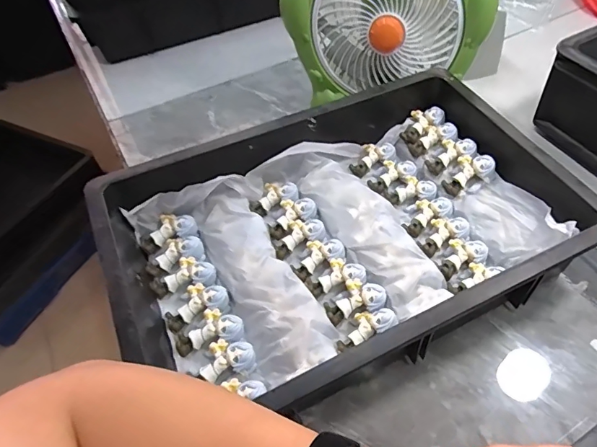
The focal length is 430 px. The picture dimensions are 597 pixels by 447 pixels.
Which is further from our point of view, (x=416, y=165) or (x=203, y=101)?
(x=203, y=101)

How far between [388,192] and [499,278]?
0.708 ft

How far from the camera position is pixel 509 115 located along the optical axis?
0.605 meters

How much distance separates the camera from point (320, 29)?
55.1 cm

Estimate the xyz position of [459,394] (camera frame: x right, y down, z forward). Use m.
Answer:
(0.150, 0.160, 0.372)

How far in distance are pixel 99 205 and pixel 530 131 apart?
21.83 inches

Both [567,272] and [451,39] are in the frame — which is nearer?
[567,272]

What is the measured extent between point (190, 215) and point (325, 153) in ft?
0.592

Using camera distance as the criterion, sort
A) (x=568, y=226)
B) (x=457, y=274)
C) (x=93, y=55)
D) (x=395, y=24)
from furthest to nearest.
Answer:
(x=93, y=55), (x=395, y=24), (x=457, y=274), (x=568, y=226)

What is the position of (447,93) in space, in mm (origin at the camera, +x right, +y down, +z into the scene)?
(192, -165, 542)

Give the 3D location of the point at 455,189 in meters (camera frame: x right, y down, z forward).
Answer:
(0.186, -0.039, 0.490)

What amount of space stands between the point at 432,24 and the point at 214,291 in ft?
1.330

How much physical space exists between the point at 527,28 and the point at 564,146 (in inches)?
12.87

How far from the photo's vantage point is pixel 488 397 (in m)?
0.371

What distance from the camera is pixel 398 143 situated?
57.5 cm

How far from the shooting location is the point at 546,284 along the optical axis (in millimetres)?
433

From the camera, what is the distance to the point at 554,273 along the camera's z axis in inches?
16.97

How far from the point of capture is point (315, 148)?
0.538 m

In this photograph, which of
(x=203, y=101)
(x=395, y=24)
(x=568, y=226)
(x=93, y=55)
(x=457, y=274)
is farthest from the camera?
(x=93, y=55)

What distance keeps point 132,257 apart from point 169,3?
0.527 metres

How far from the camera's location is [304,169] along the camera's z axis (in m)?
0.545

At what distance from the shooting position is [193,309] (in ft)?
1.487
